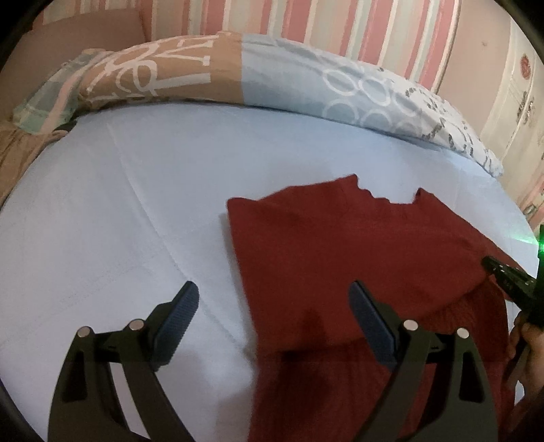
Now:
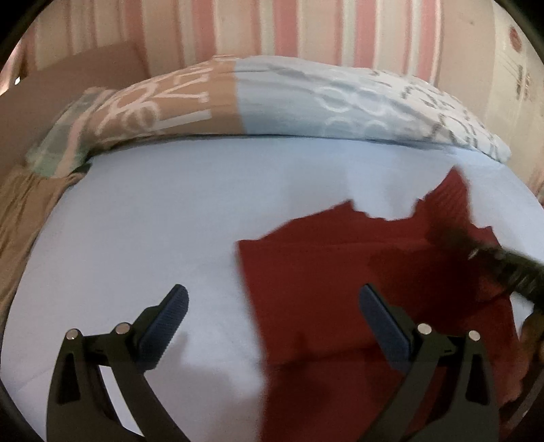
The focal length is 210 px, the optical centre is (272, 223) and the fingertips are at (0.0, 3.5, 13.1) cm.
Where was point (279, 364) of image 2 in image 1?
[269, 352]
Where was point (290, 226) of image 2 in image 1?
[290, 193]
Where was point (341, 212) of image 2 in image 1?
[343, 186]
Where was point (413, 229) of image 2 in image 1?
[414, 215]
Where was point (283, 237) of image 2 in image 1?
[282, 203]
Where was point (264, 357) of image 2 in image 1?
[253, 343]
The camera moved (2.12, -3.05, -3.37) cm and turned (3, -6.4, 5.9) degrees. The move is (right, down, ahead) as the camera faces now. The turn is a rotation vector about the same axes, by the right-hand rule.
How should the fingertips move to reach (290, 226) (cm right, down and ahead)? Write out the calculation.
In image 1: (290, 193)
Lens distortion: small
Without the rotation = (290, 193) rotated by (-3, 6.4, -5.9) degrees = (311, 201)
Shift in y = 201 - 226 = -25 px
Pixels from centre = 201 - 223 = -22 px
Depth = (focal length * move down - pixels from centre * move ahead) / shift = (210 * (-3.05) - (-22) * (-3.37)) / (-25) = (-640.5 - 74.14) / (-25) = -714.64 / (-25) = 28.6 cm
Right of the camera = (x - centre x) * depth / focal length = (290 - 272) * 28.6 / 210 = 2.5 cm
Down from the camera = (y - centre y) * depth / focal length = (226 - 223) * 28.6 / 210 = 0.4 cm
Offset = (right, down, depth) - fingertips = (2.5, 0.4, 28.6) - (0.0, 3.5, 13.1) = (2.5, -3.1, 15.5) cm
Would closing now pinch that exact spot? no
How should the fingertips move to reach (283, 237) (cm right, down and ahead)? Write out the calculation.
In image 1: (282, 203)
Lens distortion: small
Without the rotation = (282, 203) rotated by (-3, 6.4, -5.9) degrees = (304, 212)
Shift in y = 212 - 237 = -25 px
Pixels from centre = 212 - 223 = -11 px
Depth = (focal length * move down - pixels from centre * move ahead) / shift = (210 * (-3.05) - (-11) * (-3.37)) / (-25) = (-640.5 - 37.07) / (-25) = -677.57 / (-25) = 27.1 cm
Right of the camera = (x - centre x) * depth / focal length = (283 - 272) * 27.1 / 210 = 1.4 cm
Down from the camera = (y - centre y) * depth / focal length = (237 - 223) * 27.1 / 210 = 1.8 cm
Offset = (right, down, depth) - fingertips = (1.4, 1.8, 27.1) - (0.0, 3.5, 13.1) = (1.4, -1.7, 14.0) cm
Would closing now pinch that exact spot? no
